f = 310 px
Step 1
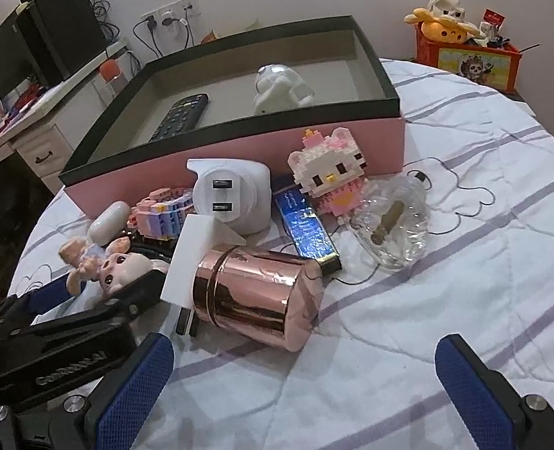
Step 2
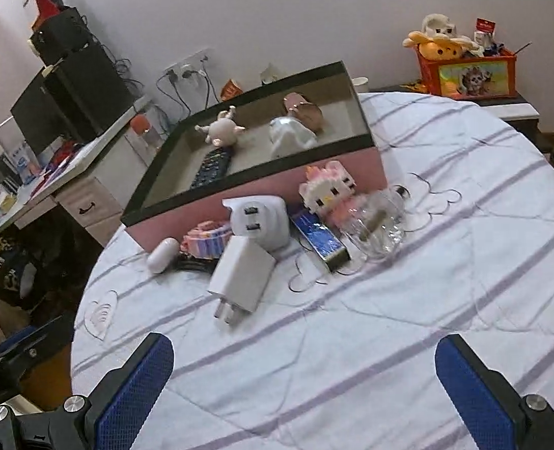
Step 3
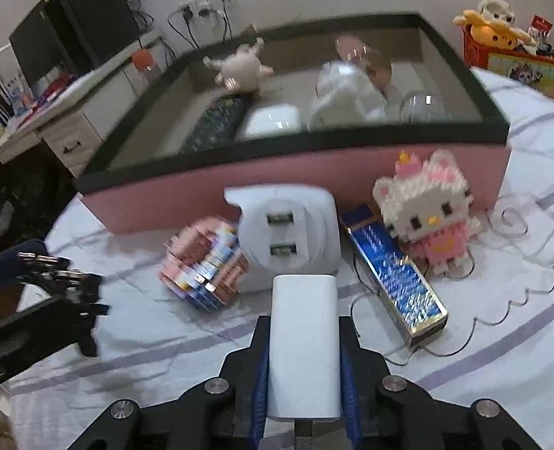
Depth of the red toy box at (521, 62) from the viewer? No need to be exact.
599 mm.

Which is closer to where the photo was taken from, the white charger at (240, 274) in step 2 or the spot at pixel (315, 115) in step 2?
The white charger at (240, 274) in step 2.

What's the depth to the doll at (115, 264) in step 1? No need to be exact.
176 mm.

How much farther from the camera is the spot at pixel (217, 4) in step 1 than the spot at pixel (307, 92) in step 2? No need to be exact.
509 mm.

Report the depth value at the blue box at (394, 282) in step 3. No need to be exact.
132 mm.

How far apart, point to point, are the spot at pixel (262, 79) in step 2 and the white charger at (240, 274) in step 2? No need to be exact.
999 mm.

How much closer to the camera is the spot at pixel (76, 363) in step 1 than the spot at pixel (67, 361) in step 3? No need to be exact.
63 mm.

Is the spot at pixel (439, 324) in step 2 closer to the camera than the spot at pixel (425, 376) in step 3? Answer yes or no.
No.

